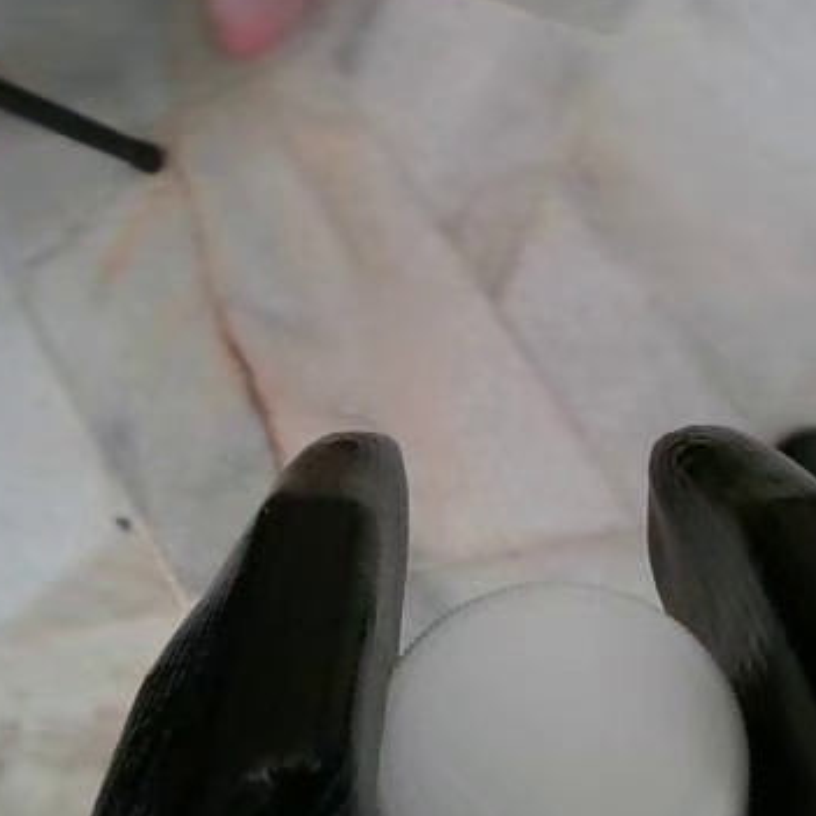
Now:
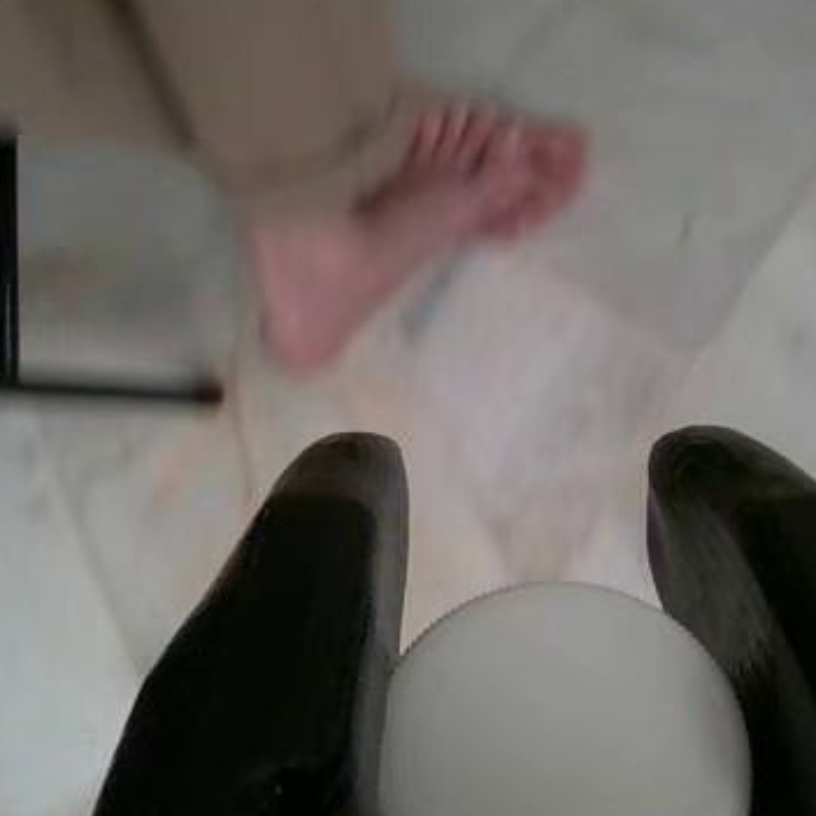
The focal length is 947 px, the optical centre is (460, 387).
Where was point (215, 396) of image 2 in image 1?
[159, 160]
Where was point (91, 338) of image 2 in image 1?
[24, 137]
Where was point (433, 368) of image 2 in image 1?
[370, 92]
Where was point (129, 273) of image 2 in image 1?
[58, 70]
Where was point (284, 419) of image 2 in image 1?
[229, 167]
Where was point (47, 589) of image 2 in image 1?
out of view
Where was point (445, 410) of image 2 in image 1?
[385, 127]
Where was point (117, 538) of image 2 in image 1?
[68, 317]
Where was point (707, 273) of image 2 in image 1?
out of view
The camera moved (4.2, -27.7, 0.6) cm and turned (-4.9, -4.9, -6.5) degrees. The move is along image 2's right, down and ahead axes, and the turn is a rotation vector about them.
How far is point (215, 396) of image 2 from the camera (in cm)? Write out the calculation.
Match in image 1: (159, 160)
Lens distortion: small
Without the rotation = (159, 160) rotated by (4.9, 4.9, 6.5) degrees = (271, 50)
Parallax in y = 50 − 396 = -346 px
Pixels from centre = 50 − 387 = -337 px
Depth = (focal length × move down − pixels from centre × move ahead) / parallax = (947 × (-27.7) − (-337) × 0.6) / (-346) = (-26231.9 − (-202.2)) / (-346) = -26029.7 / (-346) = 75.2 cm
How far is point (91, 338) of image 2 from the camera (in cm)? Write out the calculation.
Match in image 1: (24, 137)
Lens distortion: small
Without the rotation = (24, 137) rotated by (4.9, 4.9, 6.5) degrees = (143, 15)
Parallax in y = 15 − 338 = -323 px
Pixels from centre = 15 − 387 = -372 px
Depth = (focal length × move down − pixels from centre × move ahead) / parallax = (947 × (-27.7) − (-372) × 0.6) / (-323) = (-26231.9 − (-223.2)) / (-323) = -26008.7 / (-323) = 80.5 cm
